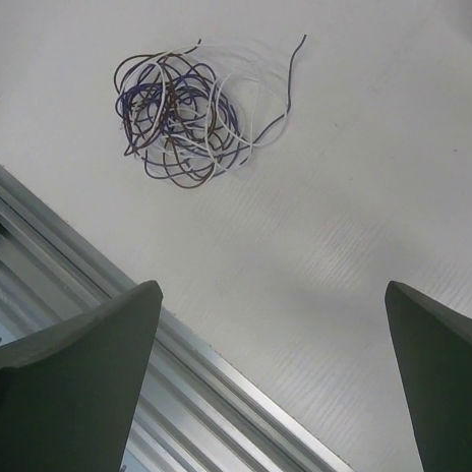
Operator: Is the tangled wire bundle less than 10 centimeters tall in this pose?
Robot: Yes
